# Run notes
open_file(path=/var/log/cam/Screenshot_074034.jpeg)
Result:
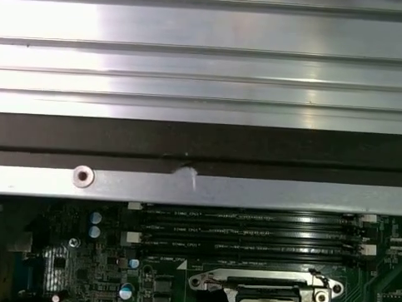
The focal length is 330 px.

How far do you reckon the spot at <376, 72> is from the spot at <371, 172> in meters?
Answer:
0.221 metres
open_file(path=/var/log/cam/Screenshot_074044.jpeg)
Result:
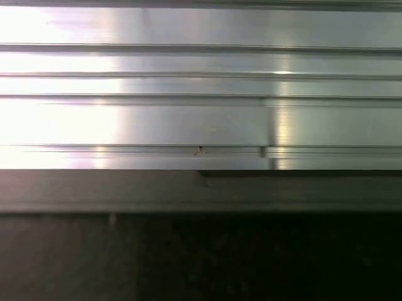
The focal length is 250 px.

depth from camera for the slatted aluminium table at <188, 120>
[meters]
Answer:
0.208 metres
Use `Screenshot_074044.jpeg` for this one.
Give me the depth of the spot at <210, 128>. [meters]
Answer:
0.209 metres
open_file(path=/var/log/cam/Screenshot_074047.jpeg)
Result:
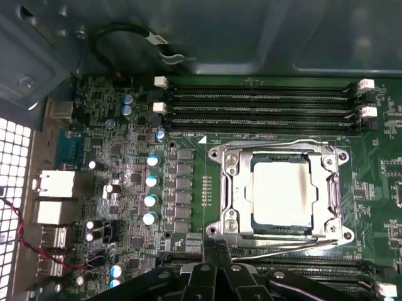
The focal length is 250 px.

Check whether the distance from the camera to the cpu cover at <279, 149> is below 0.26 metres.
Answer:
yes
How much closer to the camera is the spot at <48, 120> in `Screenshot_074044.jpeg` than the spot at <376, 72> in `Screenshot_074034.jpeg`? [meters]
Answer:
0.057 metres
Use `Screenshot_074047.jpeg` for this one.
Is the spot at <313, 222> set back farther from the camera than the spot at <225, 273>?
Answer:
yes
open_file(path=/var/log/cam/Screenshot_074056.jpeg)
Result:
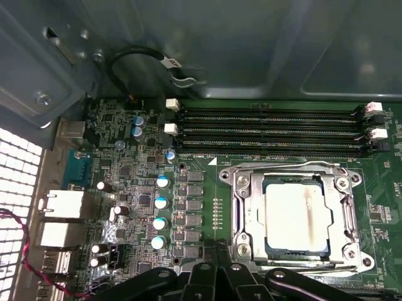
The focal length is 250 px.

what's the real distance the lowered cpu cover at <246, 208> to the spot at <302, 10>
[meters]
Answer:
0.121 metres
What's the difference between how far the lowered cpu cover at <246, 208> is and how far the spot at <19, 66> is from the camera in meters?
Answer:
0.059 metres
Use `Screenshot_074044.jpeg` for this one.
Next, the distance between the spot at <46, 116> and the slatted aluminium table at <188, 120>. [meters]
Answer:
0.119 metres
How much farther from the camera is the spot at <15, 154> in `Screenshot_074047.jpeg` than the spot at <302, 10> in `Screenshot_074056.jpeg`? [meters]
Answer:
0.022 metres
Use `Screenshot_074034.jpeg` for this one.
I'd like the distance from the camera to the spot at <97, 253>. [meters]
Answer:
0.212 metres
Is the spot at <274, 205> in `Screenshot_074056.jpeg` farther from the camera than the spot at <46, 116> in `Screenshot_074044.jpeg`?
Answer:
no
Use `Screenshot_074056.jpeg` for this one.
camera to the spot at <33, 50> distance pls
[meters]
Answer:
0.112 metres
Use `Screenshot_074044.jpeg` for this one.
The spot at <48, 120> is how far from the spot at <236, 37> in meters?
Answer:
0.169 metres
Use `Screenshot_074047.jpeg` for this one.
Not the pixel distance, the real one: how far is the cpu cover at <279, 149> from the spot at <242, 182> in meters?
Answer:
0.037 metres
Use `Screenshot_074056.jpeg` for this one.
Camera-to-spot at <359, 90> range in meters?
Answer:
0.185 metres
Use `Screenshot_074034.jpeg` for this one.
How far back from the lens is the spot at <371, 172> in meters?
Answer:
0.075 metres
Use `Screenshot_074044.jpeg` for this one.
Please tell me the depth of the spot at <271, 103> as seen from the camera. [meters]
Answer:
0.209 metres
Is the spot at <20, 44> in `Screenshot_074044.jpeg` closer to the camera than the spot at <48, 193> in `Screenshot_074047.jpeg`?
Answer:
no
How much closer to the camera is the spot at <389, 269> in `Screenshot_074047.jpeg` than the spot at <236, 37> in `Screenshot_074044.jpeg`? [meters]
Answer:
0.045 metres
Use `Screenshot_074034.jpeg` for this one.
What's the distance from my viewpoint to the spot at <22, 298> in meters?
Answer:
0.200 metres
